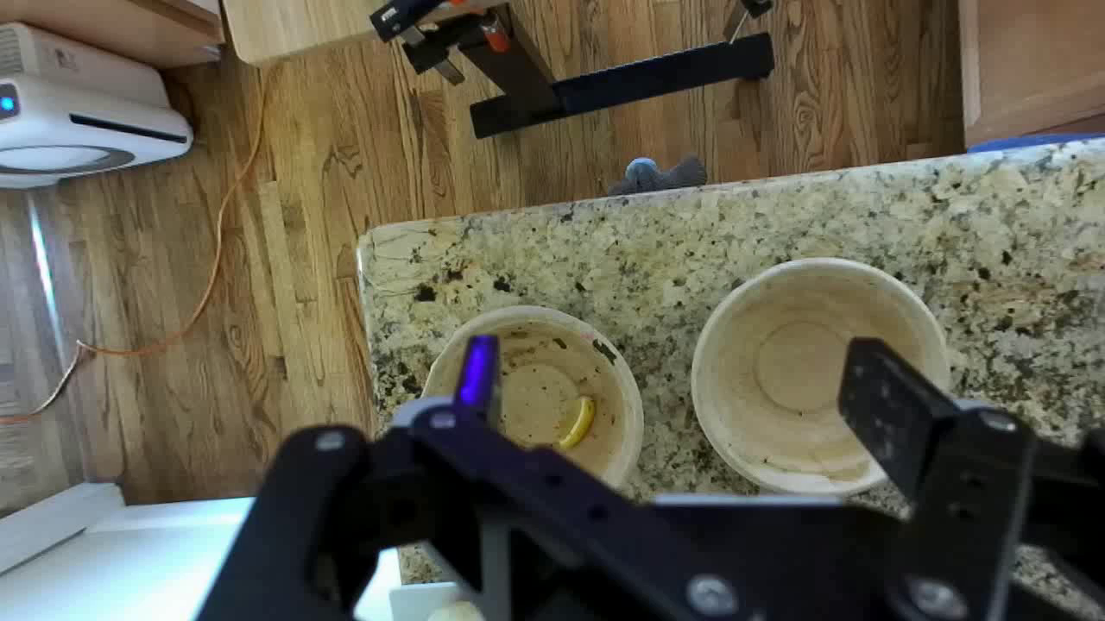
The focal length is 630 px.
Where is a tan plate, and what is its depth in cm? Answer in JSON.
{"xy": [784, 324], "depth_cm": 59.5}
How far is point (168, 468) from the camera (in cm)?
209.6
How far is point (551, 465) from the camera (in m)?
0.10
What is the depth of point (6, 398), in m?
2.08
